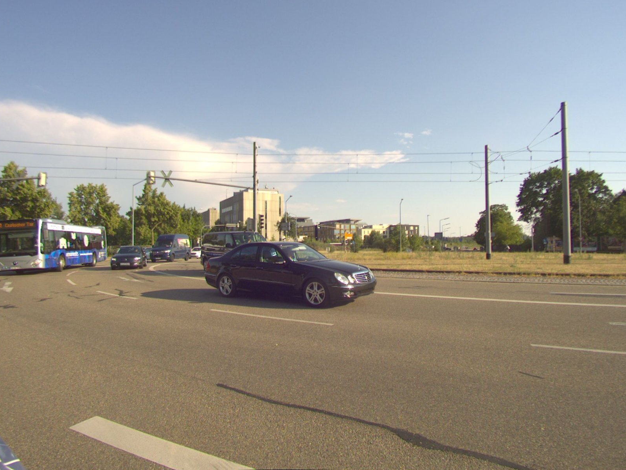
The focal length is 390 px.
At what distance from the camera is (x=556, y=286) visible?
12759 millimetres

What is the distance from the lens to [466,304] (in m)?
9.17

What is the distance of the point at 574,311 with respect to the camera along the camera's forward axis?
320 inches

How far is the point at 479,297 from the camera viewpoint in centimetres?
1020

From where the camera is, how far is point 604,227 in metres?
62.7

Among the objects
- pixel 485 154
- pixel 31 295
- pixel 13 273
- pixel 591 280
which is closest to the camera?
pixel 31 295

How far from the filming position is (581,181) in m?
74.8

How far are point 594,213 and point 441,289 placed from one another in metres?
81.7

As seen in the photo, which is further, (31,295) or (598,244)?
(598,244)

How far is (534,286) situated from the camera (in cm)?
1285

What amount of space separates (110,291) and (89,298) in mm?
1716

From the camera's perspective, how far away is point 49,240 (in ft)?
68.3

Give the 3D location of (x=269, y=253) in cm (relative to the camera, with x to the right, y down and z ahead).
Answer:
(-121, 48, 1062)

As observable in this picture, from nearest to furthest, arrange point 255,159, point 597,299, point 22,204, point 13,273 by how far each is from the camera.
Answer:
1. point 597,299
2. point 13,273
3. point 255,159
4. point 22,204

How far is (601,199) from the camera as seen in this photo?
7854cm

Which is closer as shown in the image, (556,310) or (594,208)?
(556,310)

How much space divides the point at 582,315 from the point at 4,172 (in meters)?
43.0

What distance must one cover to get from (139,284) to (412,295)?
10781 millimetres

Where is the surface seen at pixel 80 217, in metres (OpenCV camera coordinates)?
(-27.61, -1.98, 44.58)

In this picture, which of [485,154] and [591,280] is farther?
[485,154]

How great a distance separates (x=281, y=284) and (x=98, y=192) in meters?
45.1

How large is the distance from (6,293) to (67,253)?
39.1 feet

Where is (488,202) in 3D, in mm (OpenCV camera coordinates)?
(13464, -2459, 30926)
